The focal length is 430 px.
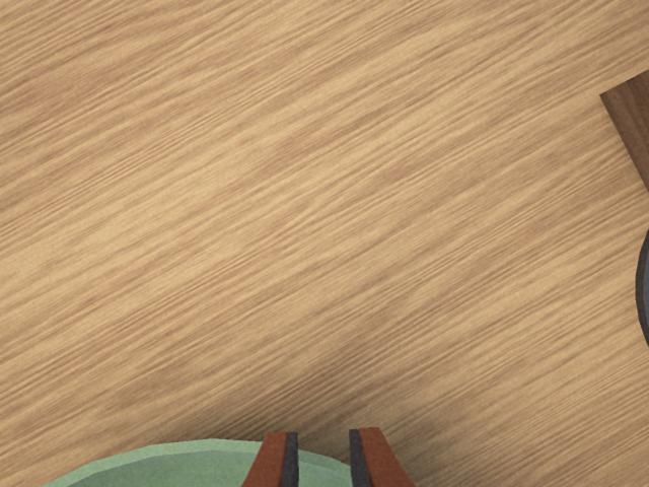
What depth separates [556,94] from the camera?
16.1 cm

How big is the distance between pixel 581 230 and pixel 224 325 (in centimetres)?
13.9

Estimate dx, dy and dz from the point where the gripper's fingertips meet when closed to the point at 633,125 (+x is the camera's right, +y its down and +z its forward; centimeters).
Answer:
(11.1, -9.2, 5.2)

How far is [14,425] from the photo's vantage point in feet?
0.506

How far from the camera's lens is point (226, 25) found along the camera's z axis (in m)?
0.157

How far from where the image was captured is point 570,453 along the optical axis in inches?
6.34

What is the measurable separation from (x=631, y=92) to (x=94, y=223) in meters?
0.195

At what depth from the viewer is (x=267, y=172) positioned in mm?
157

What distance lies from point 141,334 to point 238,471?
2.32 inches

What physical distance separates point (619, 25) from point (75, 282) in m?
0.225

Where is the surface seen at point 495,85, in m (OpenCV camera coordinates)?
(0.064, -0.059, 0.160)

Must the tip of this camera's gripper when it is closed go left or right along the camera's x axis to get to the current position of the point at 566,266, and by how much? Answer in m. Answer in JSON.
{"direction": "right", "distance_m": 0.092}

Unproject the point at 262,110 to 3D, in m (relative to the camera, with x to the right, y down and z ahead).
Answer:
(-0.023, -0.049, 0.157)

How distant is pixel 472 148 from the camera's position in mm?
160

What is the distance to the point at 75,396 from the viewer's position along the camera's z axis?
0.508 ft

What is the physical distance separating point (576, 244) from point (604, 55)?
0.238ft

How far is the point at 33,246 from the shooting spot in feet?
0.507

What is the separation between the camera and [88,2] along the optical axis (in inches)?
6.12

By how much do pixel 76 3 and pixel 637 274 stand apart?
23.1 centimetres

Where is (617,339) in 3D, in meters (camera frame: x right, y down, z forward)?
(0.111, 0.036, 0.162)

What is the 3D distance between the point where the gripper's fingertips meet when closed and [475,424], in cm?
8.3
